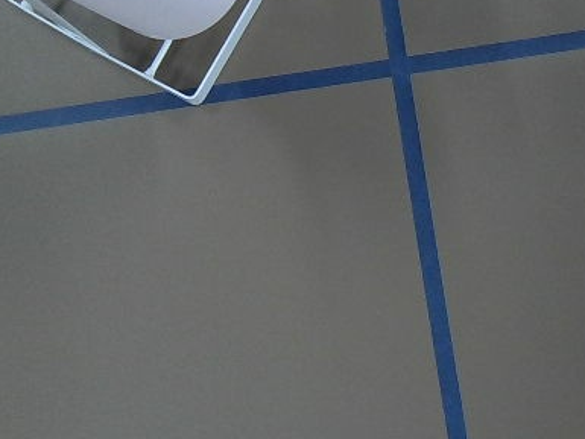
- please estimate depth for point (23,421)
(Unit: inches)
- approx. 15.4 inches
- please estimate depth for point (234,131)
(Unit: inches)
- approx. 15.2 inches
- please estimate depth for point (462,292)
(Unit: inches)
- approx. 14.5 inches
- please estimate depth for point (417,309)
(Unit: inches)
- approx. 14.6 inches
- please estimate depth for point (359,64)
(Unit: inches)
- approx. 15.0 inches
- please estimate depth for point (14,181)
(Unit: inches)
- approx. 15.7 inches
